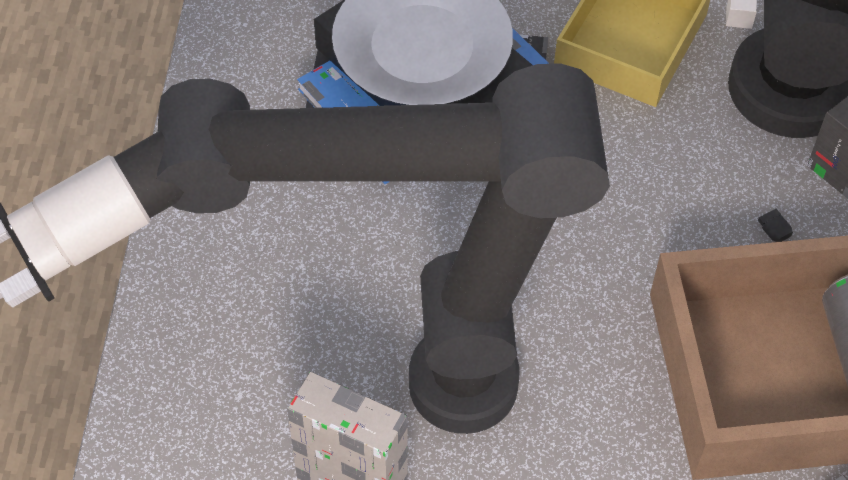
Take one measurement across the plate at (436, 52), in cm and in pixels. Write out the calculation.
Real size ≈ 17.8 cm
Edge pixels: (335, 52), (510, 52)
Size in the image = 510 − 335 = 175 px
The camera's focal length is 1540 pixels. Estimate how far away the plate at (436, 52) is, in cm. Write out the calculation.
Depth = focal length × real size ÷ size in the image = 1540 × 17.8 ÷ 175 = 156.6 cm
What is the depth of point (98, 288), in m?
2.43
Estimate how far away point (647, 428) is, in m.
1.44
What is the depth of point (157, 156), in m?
1.28
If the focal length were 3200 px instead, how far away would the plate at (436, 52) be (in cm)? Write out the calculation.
Depth = focal length × real size ÷ size in the image = 3200 × 17.8 ÷ 175 = 325.5 cm
